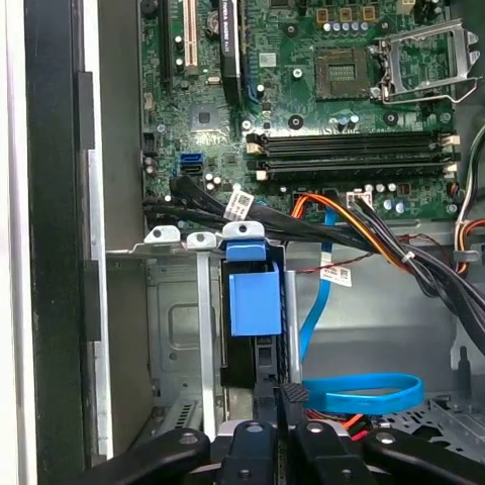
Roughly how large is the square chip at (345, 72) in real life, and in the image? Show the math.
True size ≈ 4.1 cm
Edge pixels: (316, 74), (368, 72)
Size in pixels = sqrt((368 - 316)^2 + (74 - 72)^2) = 52 px
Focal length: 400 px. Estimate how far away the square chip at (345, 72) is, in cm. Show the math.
Distance from the camera = focal length * true size / size in pixels = 400 * 4.1 / 52 = 31.5 cm
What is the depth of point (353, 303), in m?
0.328
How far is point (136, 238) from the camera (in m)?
0.273
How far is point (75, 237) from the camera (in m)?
0.153
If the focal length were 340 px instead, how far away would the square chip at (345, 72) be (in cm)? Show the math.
Distance from the camera = focal length * true size / size in pixels = 340 * 4.1 / 52 = 26.8 cm
